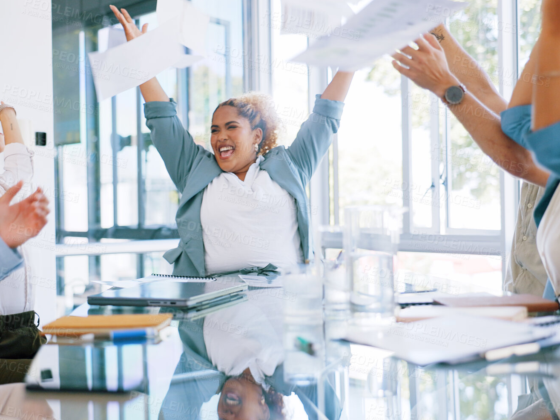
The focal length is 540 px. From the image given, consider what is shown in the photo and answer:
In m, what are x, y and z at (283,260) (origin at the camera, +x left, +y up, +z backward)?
(-0.02, -0.21, -2.24)

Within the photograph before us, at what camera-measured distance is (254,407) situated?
548 millimetres

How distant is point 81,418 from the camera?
0.53 meters

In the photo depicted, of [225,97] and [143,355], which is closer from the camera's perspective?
[143,355]

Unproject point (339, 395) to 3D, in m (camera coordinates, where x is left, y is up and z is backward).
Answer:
(-0.07, -0.20, -0.60)

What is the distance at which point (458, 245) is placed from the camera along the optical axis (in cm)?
329

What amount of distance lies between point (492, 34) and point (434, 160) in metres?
0.80

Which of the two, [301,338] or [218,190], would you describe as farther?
[218,190]

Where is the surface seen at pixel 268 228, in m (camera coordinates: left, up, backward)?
(0.05, -0.08, -2.25)

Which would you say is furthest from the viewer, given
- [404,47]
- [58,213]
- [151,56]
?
[58,213]

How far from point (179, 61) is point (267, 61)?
2.94 metres

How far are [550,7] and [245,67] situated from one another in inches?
149

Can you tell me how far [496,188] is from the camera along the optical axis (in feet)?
10.2

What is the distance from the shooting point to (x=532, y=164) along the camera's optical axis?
1.35 metres

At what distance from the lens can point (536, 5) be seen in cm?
294

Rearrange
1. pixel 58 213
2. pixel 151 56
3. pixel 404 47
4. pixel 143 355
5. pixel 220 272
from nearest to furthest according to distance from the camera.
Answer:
1. pixel 143 355
2. pixel 404 47
3. pixel 151 56
4. pixel 220 272
5. pixel 58 213

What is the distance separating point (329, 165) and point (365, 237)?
3466 millimetres

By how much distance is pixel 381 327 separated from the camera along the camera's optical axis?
0.89m

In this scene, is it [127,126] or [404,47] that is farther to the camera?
[127,126]

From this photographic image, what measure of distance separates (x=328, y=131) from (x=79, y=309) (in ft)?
5.04

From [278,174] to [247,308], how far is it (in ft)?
3.98

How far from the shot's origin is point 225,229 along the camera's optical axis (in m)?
2.24

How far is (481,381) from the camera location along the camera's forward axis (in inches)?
24.6
